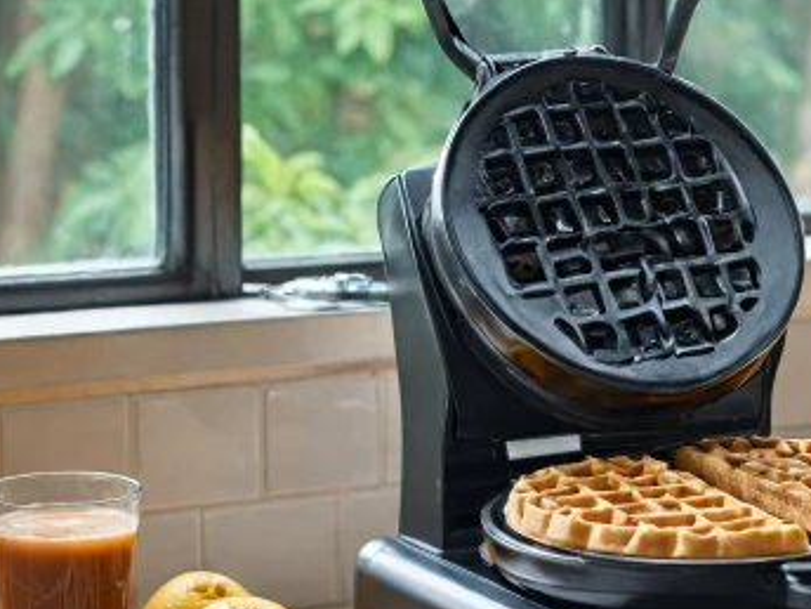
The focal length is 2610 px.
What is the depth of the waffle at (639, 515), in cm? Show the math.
Opposite edges: (504, 515), (806, 532)
Physical size ≈ 20.7 cm
Size in the image = √((806 - 504)² + (532 - 515)²) = 302 px
Distance = focal length × physical size / size in the image = 2610 × 20.7 / 302 = 178.9 cm
